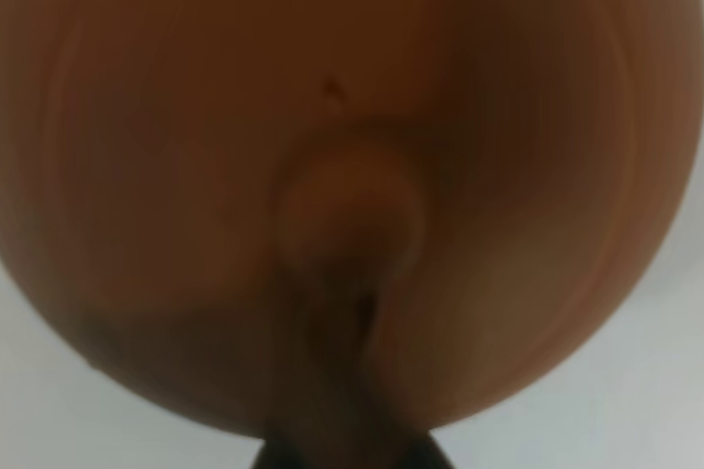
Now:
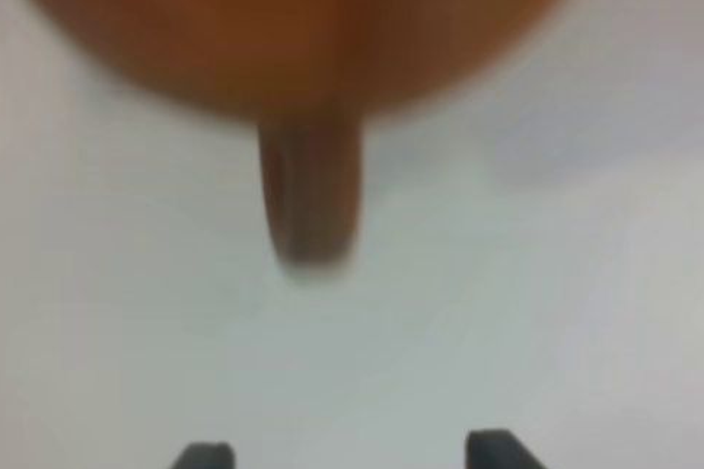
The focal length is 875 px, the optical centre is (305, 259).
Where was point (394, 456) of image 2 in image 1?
out of view
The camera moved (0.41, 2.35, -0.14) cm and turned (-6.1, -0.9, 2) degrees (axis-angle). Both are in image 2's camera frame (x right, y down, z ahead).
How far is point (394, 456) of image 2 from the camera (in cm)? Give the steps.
Match in image 1: out of view, so can't triangulate
Depth ≈ 21.5 cm
